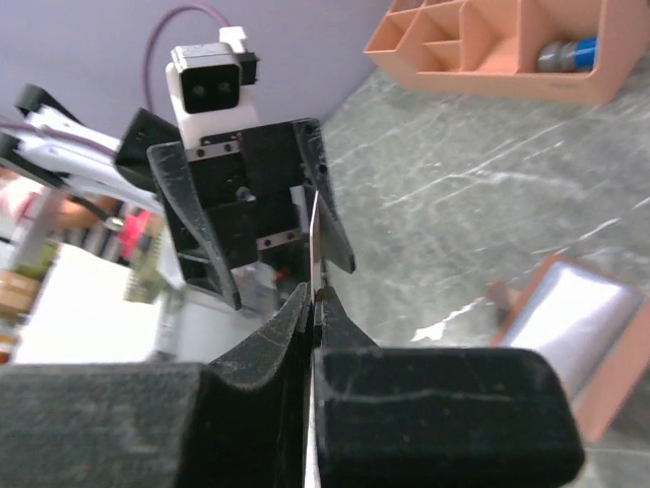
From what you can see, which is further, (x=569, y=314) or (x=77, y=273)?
(x=77, y=273)

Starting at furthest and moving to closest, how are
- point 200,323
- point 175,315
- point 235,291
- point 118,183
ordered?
1. point 175,315
2. point 200,323
3. point 118,183
4. point 235,291

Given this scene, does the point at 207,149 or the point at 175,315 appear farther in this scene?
the point at 175,315

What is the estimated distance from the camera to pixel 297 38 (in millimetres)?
697

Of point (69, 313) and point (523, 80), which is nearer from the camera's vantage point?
point (523, 80)

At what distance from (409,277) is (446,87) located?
0.865ft

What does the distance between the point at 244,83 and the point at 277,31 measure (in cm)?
46.7

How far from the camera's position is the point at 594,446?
0.270 m

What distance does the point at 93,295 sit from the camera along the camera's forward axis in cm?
240.5

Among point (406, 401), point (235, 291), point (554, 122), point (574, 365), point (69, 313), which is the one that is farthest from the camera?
point (69, 313)

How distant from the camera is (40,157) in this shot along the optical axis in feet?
1.425

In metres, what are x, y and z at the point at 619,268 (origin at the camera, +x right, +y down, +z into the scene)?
(0.220, 0.021, 0.303)

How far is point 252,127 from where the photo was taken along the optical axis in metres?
0.294

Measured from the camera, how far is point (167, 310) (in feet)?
3.441

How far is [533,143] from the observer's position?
40.7 centimetres

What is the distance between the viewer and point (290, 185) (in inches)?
12.32

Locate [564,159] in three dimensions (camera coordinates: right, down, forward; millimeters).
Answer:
(219, -78, 375)

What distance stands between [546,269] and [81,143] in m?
0.489

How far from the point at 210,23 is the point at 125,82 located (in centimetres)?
19.4

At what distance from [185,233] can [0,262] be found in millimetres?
3301

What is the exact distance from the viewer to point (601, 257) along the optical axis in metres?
0.316

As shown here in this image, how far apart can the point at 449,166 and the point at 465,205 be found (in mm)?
68

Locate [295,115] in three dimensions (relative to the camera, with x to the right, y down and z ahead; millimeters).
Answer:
(-76, -253, 804)
